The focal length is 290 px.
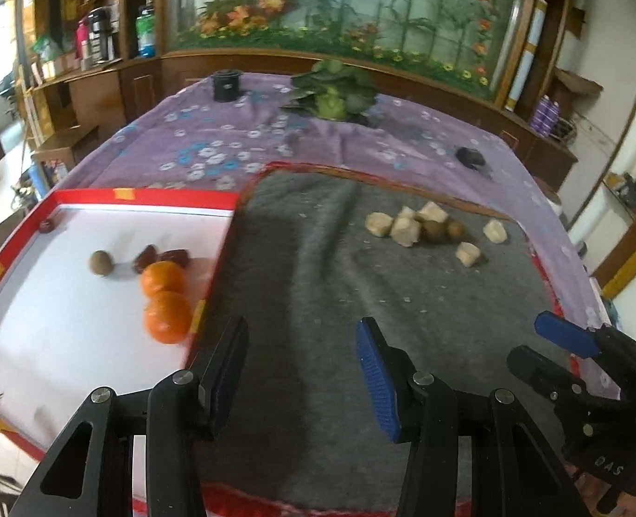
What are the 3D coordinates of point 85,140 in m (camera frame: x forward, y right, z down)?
(0.910, -1.065, -0.549)

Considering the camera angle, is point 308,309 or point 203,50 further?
point 203,50

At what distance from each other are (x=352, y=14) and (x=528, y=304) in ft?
4.58

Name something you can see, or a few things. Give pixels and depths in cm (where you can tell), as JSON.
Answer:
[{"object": "desk", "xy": [421, 138], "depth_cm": 50.0}, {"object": "red-rimmed white tray", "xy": [3, 259]}, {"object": "grey felt mat", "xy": [328, 277], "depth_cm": 23.9}]

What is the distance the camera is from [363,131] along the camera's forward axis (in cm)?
44.6

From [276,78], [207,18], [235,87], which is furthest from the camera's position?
[207,18]

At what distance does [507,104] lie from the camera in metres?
1.20

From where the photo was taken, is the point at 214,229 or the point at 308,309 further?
the point at 214,229

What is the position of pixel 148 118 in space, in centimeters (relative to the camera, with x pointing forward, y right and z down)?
(40.6, -30.3, -25.5)

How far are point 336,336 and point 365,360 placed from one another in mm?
105

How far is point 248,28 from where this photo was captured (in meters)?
0.99

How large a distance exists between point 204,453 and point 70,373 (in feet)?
0.37

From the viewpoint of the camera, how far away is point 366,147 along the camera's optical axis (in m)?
0.41

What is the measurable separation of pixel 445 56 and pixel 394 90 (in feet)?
1.20

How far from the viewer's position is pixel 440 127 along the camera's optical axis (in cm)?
57.9

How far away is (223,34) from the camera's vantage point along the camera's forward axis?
1003 millimetres

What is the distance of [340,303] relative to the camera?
224mm

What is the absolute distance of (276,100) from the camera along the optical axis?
518 millimetres
